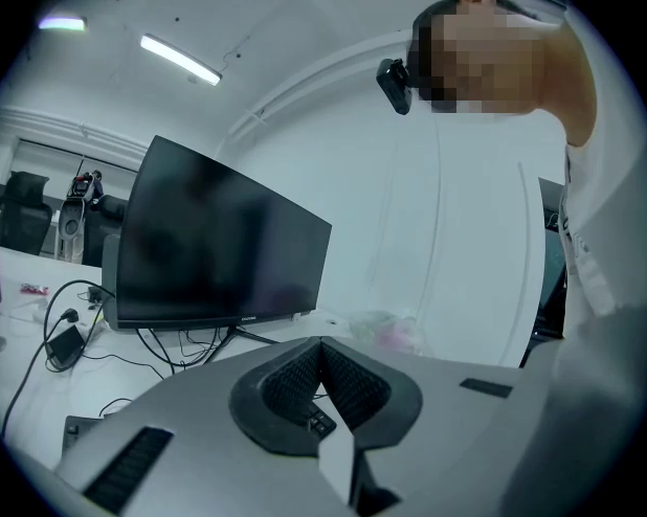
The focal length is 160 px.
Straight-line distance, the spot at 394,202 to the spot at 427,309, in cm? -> 64 centimeters.
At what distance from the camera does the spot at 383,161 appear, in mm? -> 963 millimeters.
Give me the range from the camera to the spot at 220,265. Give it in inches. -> 13 inches.
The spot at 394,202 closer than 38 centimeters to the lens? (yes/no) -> No.
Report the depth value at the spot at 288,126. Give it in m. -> 1.80 meters.
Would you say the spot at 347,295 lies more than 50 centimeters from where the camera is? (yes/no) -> Yes.
